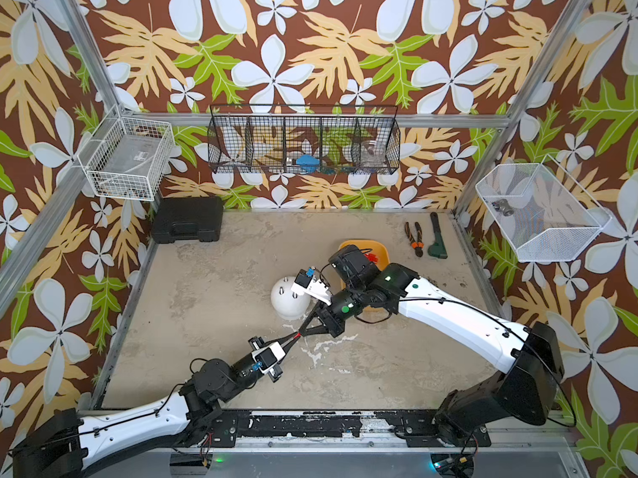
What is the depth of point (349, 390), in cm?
82.0
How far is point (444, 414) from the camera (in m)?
0.65
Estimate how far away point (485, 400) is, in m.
0.53
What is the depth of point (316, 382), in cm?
83.0
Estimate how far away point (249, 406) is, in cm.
79.3
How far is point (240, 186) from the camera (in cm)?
118.0
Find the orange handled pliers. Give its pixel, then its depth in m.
(418, 245), 1.110 m
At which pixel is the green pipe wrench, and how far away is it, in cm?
(438, 249), 110.2 cm
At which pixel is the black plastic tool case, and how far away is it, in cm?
(191, 218), 120.6 cm
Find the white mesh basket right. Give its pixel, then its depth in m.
(518, 195), 0.916 m
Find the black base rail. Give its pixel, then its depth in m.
(415, 428), 0.740 m
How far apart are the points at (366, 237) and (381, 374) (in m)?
0.49
